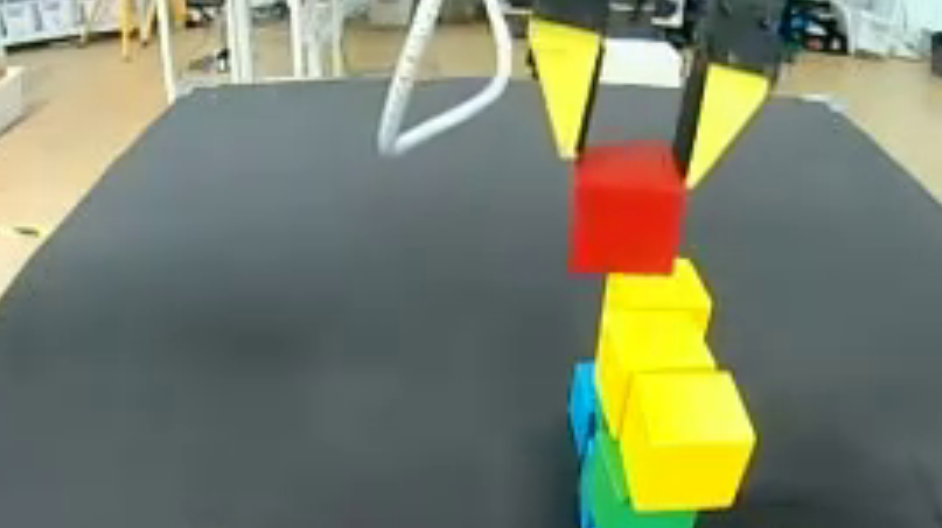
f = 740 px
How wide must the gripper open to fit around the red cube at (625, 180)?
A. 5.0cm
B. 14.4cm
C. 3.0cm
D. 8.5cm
C. 3.0cm

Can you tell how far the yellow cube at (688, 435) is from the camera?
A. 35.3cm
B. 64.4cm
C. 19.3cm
C. 19.3cm

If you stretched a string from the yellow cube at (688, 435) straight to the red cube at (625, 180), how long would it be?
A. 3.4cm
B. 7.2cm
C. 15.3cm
B. 7.2cm

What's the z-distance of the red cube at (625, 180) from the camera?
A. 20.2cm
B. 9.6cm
A. 20.2cm

